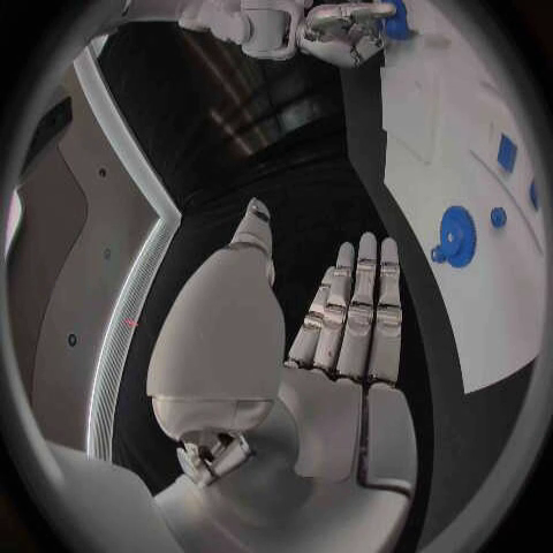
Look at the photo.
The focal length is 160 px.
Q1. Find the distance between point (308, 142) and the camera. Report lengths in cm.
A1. around 98.2 cm

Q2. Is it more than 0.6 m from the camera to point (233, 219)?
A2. yes

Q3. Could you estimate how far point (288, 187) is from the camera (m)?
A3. around 1.097 m

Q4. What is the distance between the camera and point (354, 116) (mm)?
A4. around 356 mm

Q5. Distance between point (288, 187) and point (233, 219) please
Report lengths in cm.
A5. around 47.1 cm

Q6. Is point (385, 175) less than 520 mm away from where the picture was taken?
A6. yes

